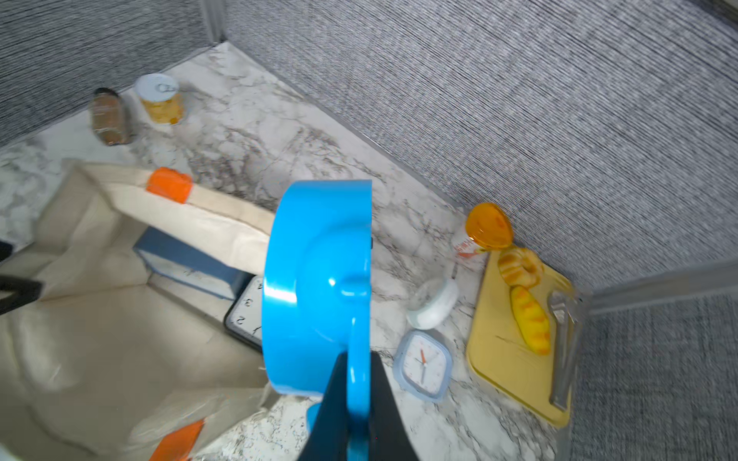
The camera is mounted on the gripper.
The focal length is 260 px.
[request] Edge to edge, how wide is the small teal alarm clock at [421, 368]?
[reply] 10.3 cm
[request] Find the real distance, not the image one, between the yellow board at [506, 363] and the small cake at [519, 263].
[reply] 20.2 cm
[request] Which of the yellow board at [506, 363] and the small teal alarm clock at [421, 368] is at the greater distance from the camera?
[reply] the yellow board
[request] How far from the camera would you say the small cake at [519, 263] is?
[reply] 58.3 cm
